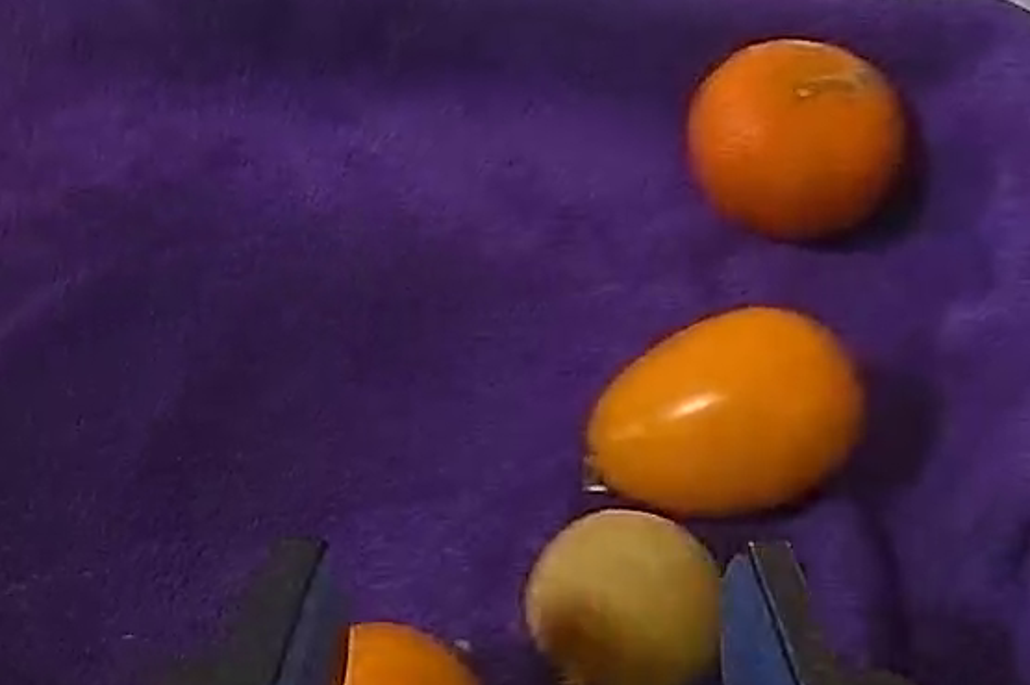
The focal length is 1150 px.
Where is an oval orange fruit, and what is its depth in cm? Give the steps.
Location: (793, 130)
Edges: (688, 139), (906, 139)
Size in pixels = 906 - 688 = 218 px
Actual size ≈ 4.2 cm
Depth = focal length * actual size / size in pixels = 1150 * 4.2 / 218 = 22.2 cm
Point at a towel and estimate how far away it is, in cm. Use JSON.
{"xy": [217, 254], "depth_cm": 22.8}
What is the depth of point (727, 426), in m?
0.163
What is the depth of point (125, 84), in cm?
26.7
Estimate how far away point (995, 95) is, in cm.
20.6
